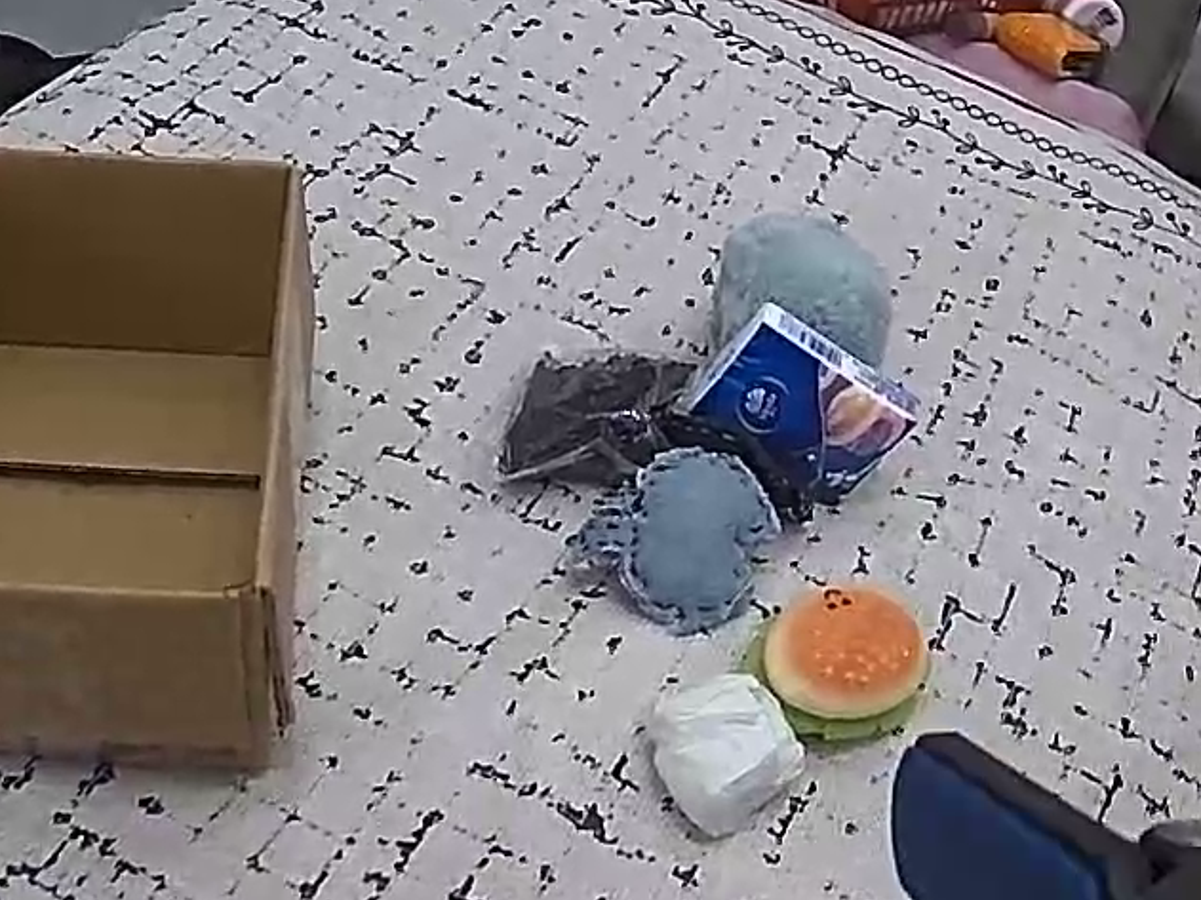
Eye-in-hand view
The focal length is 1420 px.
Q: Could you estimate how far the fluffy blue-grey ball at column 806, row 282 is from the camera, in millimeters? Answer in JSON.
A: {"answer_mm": 530}
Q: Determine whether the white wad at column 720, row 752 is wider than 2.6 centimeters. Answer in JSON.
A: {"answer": true}
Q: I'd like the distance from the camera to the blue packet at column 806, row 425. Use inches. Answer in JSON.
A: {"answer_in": 20.1}
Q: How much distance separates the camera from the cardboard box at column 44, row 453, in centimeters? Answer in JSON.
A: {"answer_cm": 51.9}
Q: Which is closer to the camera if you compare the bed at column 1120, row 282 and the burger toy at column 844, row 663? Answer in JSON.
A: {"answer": "burger toy"}
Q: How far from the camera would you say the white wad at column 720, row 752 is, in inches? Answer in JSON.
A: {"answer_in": 16.6}
